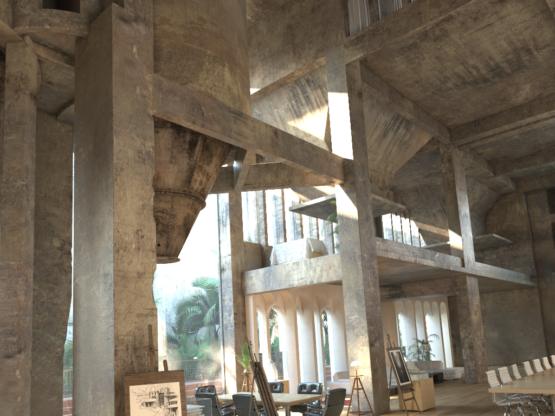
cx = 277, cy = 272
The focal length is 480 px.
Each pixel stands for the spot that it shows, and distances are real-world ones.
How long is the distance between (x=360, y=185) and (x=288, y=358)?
6.71m

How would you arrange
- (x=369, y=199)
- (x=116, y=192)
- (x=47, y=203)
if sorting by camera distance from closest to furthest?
(x=116, y=192), (x=47, y=203), (x=369, y=199)

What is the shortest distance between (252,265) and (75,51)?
915cm

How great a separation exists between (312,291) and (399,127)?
642cm

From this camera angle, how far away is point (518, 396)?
30.2 ft

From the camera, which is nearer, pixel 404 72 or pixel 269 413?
pixel 269 413

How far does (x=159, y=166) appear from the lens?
30.3 ft

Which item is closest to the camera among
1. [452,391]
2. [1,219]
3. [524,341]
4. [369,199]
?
[1,219]

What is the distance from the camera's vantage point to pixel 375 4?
1195 centimetres

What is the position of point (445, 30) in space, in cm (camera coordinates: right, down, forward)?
(424, -611, 1203)

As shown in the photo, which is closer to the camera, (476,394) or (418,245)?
(476,394)

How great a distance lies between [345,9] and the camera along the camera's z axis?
12568 millimetres

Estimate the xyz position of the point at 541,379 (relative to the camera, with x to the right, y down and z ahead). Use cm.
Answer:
(537, 218, 970)

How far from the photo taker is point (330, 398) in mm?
8604

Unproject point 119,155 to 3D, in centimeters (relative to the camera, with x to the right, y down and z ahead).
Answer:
(-205, -153, 620)

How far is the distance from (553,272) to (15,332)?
24.4 meters

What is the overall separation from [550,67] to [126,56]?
42.6 ft

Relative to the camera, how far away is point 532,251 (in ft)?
78.9

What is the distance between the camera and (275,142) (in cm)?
1008

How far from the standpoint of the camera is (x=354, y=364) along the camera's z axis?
35.5 ft

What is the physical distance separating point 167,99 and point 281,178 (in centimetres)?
450

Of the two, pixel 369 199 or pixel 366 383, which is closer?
pixel 366 383

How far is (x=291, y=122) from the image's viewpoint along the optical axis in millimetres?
14743
